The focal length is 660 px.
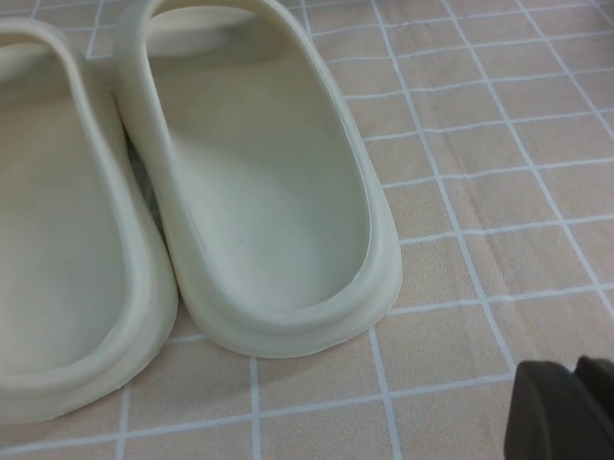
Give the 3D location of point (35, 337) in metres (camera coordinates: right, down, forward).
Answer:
(-0.102, 0.040, 0.247)

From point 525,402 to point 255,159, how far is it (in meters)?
0.22

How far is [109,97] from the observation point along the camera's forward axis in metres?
0.33

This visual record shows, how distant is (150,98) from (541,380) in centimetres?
21.9

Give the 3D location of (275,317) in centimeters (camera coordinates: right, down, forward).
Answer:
(-1.1, 3.1, 23.1)

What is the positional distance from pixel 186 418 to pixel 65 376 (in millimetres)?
45

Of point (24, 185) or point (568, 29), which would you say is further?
point (568, 29)

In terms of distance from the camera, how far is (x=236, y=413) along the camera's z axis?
0.777ft

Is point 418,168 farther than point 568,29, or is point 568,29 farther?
point 568,29

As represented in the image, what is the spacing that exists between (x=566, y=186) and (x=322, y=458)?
179 mm

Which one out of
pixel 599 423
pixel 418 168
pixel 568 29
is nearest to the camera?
pixel 599 423

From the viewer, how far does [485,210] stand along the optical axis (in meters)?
0.31

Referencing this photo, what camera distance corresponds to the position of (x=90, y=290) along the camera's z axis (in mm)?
260

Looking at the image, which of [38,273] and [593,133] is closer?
[38,273]

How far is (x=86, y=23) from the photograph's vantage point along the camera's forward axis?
45.9cm

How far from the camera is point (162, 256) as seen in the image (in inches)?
10.43

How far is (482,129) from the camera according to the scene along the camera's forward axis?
0.35m

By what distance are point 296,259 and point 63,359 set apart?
0.313 ft

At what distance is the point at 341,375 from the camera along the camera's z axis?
24.6 centimetres

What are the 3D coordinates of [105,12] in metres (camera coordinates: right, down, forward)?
(-0.142, -0.153, 0.470)

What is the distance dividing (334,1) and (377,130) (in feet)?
0.50

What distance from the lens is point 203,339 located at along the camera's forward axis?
0.26 meters

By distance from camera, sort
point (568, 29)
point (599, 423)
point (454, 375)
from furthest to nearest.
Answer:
1. point (568, 29)
2. point (454, 375)
3. point (599, 423)
